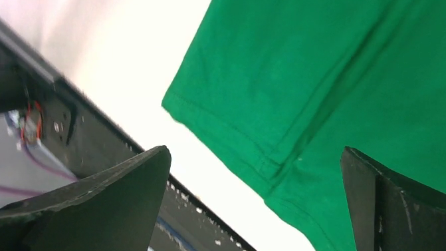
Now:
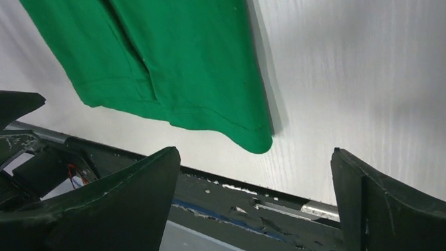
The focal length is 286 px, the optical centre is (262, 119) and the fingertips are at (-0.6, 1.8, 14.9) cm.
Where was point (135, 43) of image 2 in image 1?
[306, 146]
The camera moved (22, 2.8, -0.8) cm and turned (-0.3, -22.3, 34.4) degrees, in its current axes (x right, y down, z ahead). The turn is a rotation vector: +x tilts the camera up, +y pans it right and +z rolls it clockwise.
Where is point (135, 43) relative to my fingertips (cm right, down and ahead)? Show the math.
Match in image 1: (306, 146)
Lens distortion: small
Corrected for the turn = (306, 146) rotated by (0.3, 22.3, -34.4) degrees = (436, 78)
Parallax in x = 436 - 135 = 301 px
Pixels from centre = 436 - 262 = 174 px
Depth = (focal length · move right - pixels from centre · move ahead) / parallax = (286 · 22 - 174 · (-0.8)) / 301 = (6292 - (-139.2)) / 301 = 6431.2 / 301 = 21.4 cm
Right of the camera = (x - centre x) · depth / focal length = (135 - 262) · 21.4 / 286 = -9.5 cm
Down from the camera = (y - centre y) · depth / focal length = (43 - 119) · 21.4 / 286 = -5.7 cm
Offset = (right, down, depth) - fingertips = (-9.5, -5.7, 21.4) - (-0.6, 1.8, 14.9) = (-8.9, -7.5, 6.5) cm
Between the fingers? no
